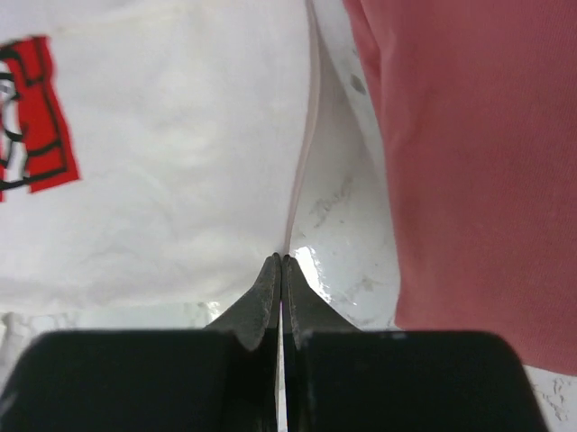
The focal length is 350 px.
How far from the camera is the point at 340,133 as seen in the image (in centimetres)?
21.4

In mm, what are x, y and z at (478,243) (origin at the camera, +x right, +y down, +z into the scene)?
(74, 10, 135)

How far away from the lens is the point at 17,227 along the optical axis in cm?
33.7

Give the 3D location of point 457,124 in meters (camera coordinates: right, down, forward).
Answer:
(0.063, -0.034, 0.129)

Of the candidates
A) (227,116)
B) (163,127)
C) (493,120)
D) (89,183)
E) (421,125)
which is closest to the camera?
(493,120)

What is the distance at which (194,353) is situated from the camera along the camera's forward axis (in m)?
0.033

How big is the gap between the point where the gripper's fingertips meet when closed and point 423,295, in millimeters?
66

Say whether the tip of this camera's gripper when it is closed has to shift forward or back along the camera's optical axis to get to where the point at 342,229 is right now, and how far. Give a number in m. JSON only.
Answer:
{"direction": "forward", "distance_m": 0.071}

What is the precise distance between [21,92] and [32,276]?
0.565 feet

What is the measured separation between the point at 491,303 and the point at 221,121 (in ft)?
0.630

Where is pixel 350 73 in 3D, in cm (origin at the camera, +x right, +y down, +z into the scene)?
(3.7, -8.5, 20.7)

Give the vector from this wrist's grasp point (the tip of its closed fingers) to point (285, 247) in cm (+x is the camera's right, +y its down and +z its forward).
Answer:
(0.1, -0.1, 8.3)

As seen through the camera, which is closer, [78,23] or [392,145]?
[392,145]

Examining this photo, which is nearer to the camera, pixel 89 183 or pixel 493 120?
pixel 493 120

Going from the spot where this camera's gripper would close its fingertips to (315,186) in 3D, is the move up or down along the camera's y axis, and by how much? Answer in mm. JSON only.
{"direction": "up", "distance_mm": 40}

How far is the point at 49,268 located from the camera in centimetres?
32.7

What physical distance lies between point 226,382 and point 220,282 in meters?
0.229

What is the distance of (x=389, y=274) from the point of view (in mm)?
213

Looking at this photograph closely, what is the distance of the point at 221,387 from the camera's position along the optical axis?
0.033 metres

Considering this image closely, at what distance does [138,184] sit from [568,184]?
0.265m

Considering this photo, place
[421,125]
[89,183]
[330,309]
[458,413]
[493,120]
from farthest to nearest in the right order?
[89,183]
[421,125]
[493,120]
[330,309]
[458,413]

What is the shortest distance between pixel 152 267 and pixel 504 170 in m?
0.248

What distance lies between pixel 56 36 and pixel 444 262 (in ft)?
1.116

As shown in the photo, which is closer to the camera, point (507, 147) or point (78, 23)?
point (507, 147)

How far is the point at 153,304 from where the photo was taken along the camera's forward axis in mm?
285

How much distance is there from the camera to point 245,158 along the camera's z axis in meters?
0.239

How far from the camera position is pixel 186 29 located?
0.245m
